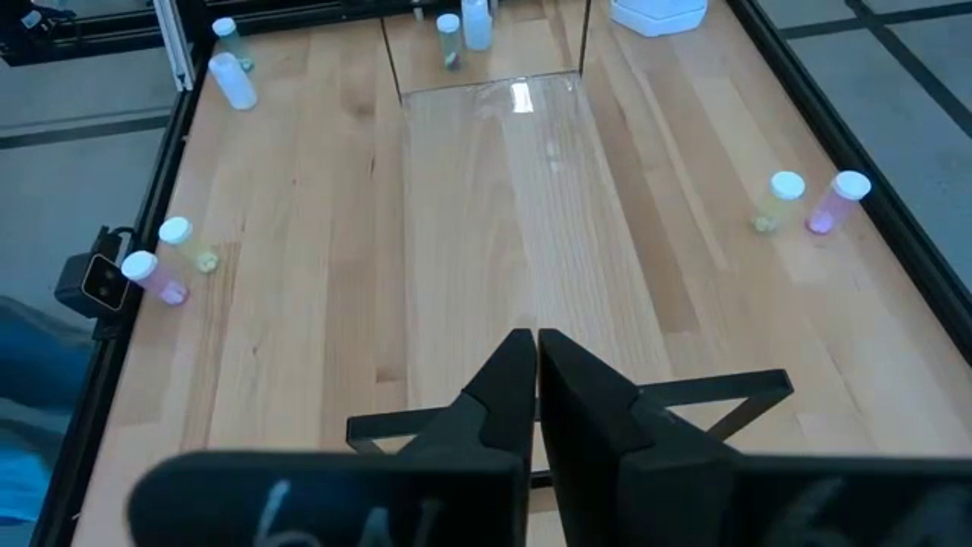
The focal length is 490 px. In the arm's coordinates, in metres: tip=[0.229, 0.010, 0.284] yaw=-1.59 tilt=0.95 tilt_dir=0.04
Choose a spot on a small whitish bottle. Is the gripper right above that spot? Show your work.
Small whitish bottle: pixel (176, 236)
Where the gripper would land: (537, 519)
Error right in the picture ≈ -0.312 m
Error up in the picture ≈ 0.225 m
Picture right, in the arm's axes = (cos(yaw), sin(yaw)) = (cos(-1.59), sin(-1.59)) = (-0.019, -1.000)
Picture up, in the arm's axes = (-sin(yaw), cos(yaw)) = (1.000, -0.019)
Move = error right · picture right + error up · picture up = -0.312 · (-0.019, -1.000) + 0.225 · (1.000, -0.019) = (0.231, 0.308) m
Target = tip + move = (0.229, 0.010) + (0.231, 0.308) = (0.460, 0.318) m
Length of the move = √(0.231² + 0.308²) = 0.385 m
Lined up (within 0.02 m)? 0.385 ≥ 0.02, so no
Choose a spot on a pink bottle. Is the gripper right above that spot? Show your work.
Pink bottle: pixel (848, 189)
Where the gripper would land: (537, 519)
Error right in the picture ≈ 0.279 m
Error up in the picture ≈ 0.242 m
Picture right, in the arm's axes = (cos(yaw), sin(yaw)) = (cos(-1.59), sin(-1.59)) = (-0.019, -1.000)
Picture up, in the arm's axes = (-sin(yaw), cos(yaw)) = (1.000, -0.019)
Move = error right · picture right + error up · picture up = 0.279 · (-0.019, -1.000) + 0.242 · (1.000, -0.019) = (0.237, -0.284) m
Target = tip + move = (0.229, 0.010) + (0.237, -0.284) = (0.466, -0.274) m
Length of the move = √(0.237² + (-0.284)²) = 0.370 m
Lined up (within 0.02 m)? 0.370 ≥ 0.02, so no
